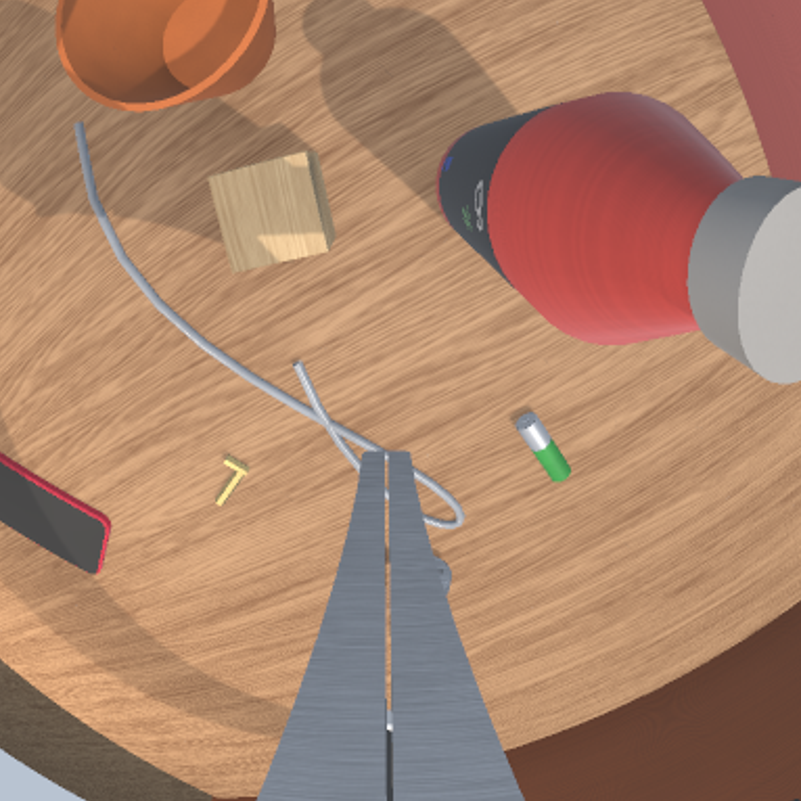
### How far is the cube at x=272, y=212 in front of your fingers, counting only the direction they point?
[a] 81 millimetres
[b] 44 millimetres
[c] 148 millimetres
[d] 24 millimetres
a

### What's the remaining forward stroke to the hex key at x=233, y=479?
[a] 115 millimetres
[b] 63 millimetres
a

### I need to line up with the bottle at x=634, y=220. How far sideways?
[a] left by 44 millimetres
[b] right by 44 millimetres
b

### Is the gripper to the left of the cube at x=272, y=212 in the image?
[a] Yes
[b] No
b

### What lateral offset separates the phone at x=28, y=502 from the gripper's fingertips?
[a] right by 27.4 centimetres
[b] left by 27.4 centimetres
b

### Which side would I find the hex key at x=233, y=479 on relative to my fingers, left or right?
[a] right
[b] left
b

